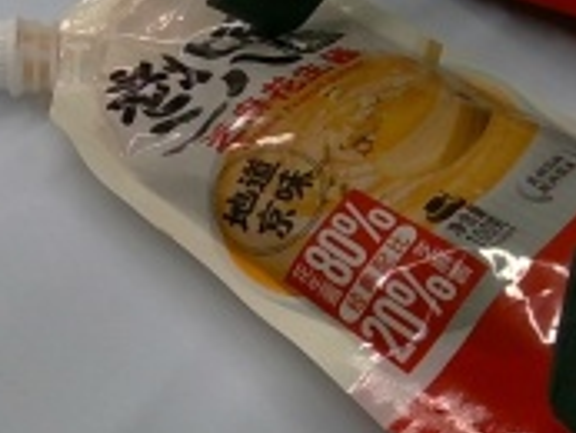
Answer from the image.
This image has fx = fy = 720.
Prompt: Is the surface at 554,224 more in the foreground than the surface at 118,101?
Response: yep

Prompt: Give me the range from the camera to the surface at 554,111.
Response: Somewhere near 0.181 m.

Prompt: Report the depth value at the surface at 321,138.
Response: The surface at 321,138 sits about 0.157 m away.

